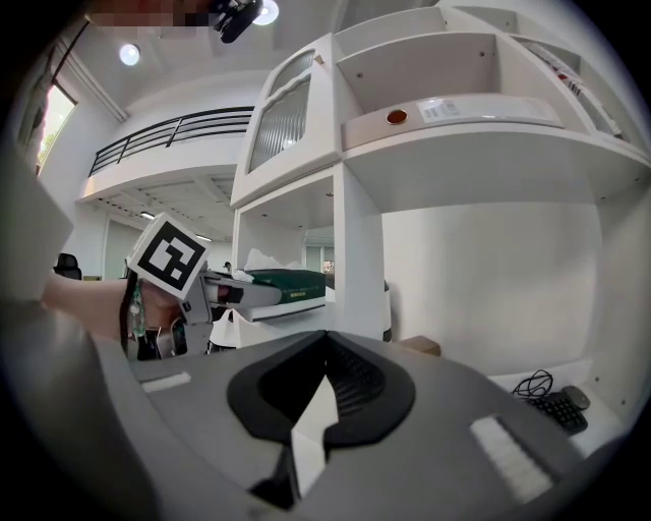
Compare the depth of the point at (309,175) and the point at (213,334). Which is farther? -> the point at (213,334)
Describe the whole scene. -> A gripper is in front of a white shelving unit in a bright room with white walls. The shelves hold a long box and a few other items, and a black keyboard and a mouse sit at the lower right. On the left, an arm is near a cube with a black-and-white square marker, with a balcony behind it.
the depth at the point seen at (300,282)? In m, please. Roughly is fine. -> 0.25 m
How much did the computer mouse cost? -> I can't tell from the photo.
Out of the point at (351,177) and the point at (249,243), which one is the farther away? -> the point at (249,243)
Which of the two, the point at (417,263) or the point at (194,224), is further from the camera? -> the point at (194,224)
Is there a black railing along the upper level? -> Yes, a black railing runs along the upper level.
